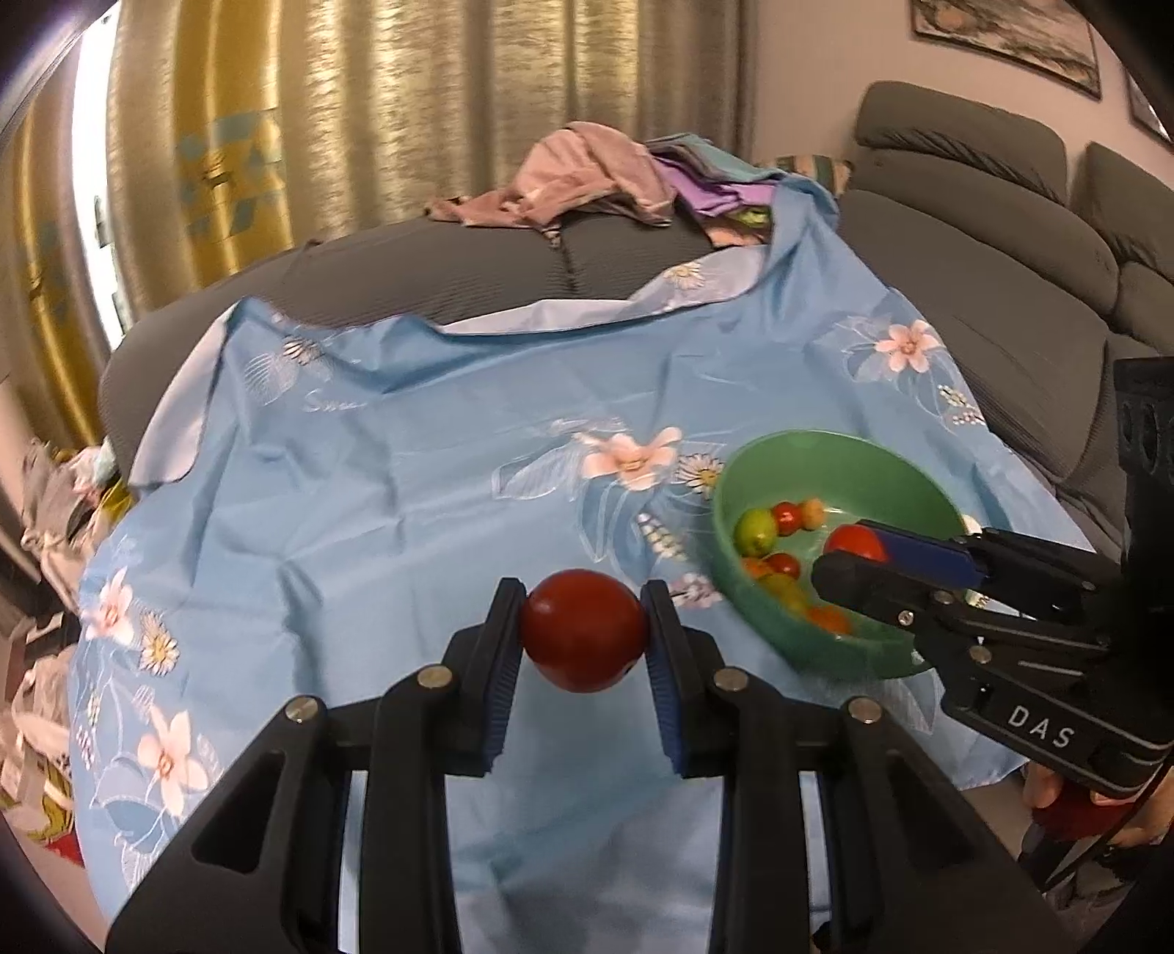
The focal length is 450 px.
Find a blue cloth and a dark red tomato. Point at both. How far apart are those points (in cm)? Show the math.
Blue cloth: at (348, 514), depth ≈ 33.6 cm
Dark red tomato: at (585, 627), depth ≈ 9.8 cm
Difference in the image plane ≈ 19.9 cm
Depth difference = 33.6 - 9.8 = 23.8 cm
Distance = √(difference in the image plane² + depth difference²) = √(19.9² + 23.8²) = 31.0 cm
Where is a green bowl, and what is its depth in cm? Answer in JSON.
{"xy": [858, 478], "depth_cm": 33.8}
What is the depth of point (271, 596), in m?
0.265
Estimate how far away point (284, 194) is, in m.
0.651
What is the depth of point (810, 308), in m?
0.670
